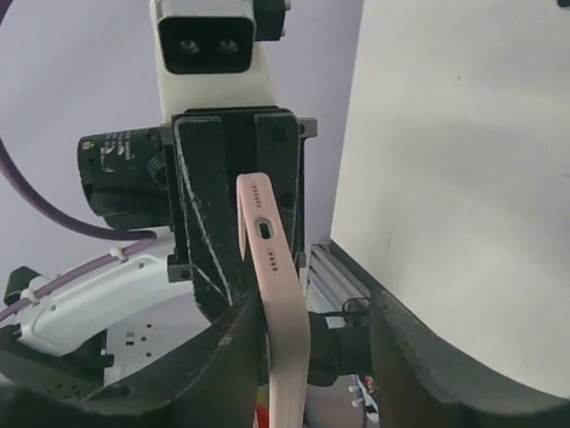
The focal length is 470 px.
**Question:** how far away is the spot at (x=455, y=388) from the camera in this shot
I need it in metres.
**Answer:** Approximately 0.069 m.

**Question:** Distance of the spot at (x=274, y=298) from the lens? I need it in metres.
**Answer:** 0.130 m or so.

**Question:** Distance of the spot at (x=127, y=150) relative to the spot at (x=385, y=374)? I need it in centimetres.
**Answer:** Roughly 24.9 cm in a straight line.

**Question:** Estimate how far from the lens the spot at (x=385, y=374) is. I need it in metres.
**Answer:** It's roughly 0.102 m from the lens.

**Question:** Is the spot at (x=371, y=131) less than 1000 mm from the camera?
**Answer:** yes

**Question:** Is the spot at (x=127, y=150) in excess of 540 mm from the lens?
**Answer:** no

